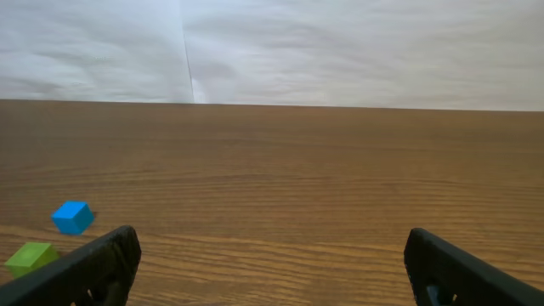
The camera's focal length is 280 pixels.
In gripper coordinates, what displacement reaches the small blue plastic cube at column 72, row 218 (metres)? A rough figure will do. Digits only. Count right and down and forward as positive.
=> (-0.23, 0.13, 0.16)
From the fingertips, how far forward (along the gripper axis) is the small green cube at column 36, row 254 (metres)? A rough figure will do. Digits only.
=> 0.11
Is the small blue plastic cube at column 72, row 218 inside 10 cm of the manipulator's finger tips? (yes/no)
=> No.
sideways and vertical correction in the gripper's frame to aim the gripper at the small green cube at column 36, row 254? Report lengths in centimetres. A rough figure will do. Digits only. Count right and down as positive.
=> (-23, 13)
